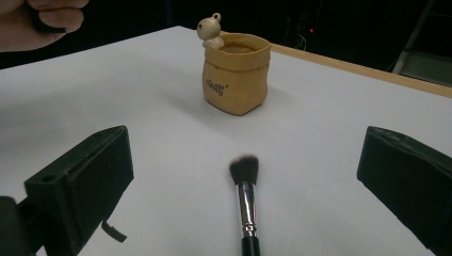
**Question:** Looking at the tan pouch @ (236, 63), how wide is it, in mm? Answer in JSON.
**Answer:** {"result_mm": 77}

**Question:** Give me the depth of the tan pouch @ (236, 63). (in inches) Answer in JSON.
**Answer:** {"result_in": 9.5}

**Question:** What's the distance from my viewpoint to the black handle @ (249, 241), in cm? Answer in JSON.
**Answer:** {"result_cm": 15.0}

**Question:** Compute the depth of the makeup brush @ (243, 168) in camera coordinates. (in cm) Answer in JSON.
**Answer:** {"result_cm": 19.7}

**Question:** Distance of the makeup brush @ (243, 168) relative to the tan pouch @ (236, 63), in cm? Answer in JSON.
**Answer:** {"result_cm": 11.1}

